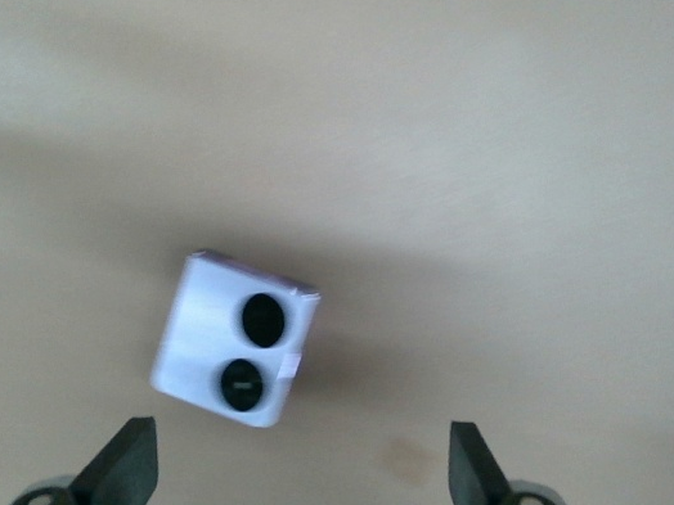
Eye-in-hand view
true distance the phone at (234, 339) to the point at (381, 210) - 11.0 cm.
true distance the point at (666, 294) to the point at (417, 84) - 18.4 cm.
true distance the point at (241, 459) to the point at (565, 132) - 27.1 cm.
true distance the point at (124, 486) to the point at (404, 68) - 24.2 cm.
